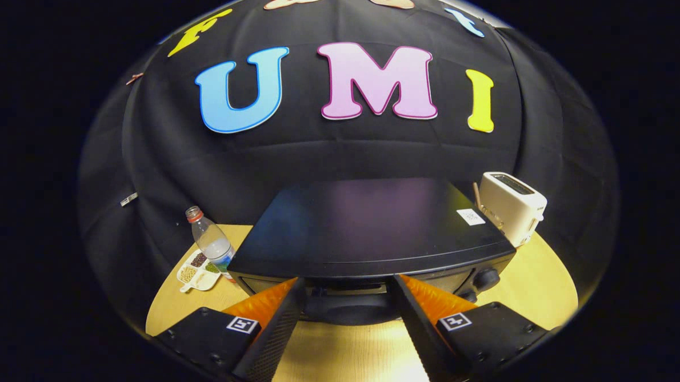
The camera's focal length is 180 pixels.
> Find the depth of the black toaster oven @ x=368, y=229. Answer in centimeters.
18.8 cm
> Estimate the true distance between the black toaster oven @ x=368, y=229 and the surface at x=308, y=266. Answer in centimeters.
7.7 cm
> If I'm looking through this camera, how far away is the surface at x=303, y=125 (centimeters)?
51.7 cm
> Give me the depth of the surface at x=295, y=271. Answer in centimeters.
14.0 cm
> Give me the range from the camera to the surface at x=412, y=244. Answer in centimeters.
16.0 cm
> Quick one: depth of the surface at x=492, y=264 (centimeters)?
12.4 cm
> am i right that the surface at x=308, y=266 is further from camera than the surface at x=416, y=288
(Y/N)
Y
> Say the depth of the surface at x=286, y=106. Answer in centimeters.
48.4 cm
